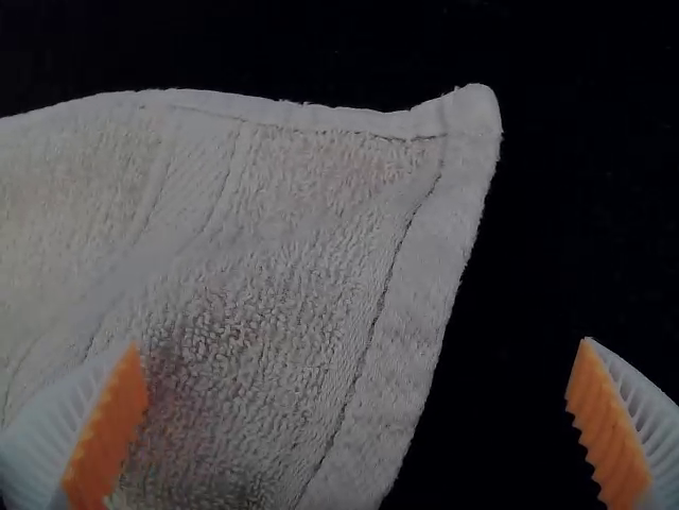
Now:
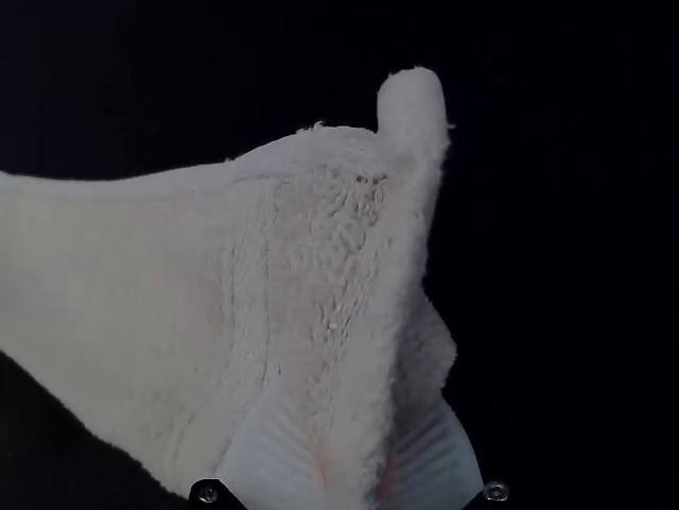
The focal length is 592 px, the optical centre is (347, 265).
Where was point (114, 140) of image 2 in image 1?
out of view
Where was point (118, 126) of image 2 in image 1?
out of view
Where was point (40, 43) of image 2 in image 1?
out of view
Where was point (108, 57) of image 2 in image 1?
out of view
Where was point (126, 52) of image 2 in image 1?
out of view
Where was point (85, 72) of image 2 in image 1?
out of view
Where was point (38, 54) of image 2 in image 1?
out of view
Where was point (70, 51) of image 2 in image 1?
out of view
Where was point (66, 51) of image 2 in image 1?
out of view
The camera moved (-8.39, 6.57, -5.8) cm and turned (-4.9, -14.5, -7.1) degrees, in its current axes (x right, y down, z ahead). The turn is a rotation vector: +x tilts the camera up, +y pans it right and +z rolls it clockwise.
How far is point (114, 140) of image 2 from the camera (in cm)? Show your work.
In image 1: out of view, so can't triangulate
Depth by eye ≈ 29.0 cm
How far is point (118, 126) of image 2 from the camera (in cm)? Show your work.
In image 1: out of view, so can't triangulate
Depth by eye ≈ 29.2 cm
